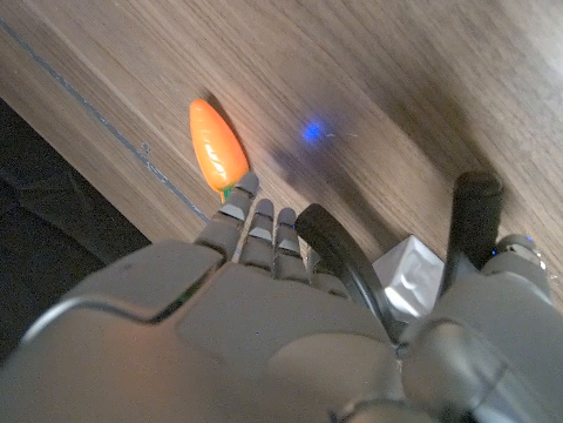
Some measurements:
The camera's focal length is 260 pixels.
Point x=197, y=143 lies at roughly 23 centimeters from the camera.
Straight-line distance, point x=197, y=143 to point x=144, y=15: 10 centimeters.
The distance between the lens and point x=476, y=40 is 11 centimeters.
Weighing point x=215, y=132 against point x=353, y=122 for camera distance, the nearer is point x=353, y=122.
